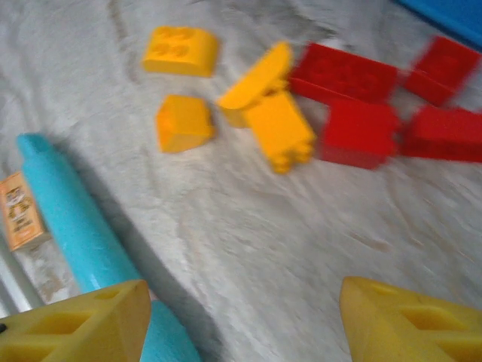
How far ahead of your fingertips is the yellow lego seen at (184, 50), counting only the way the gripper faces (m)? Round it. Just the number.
0.18
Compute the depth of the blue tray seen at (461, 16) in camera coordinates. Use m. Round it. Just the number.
0.18
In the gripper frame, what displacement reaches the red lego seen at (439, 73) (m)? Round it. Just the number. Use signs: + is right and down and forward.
(0.13, -0.05, 0.13)
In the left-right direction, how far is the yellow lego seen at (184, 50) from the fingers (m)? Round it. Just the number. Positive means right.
-0.04
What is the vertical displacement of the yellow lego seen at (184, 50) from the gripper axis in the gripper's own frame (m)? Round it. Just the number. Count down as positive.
-0.07
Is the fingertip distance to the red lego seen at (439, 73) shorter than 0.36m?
Yes.
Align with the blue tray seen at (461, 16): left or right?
right
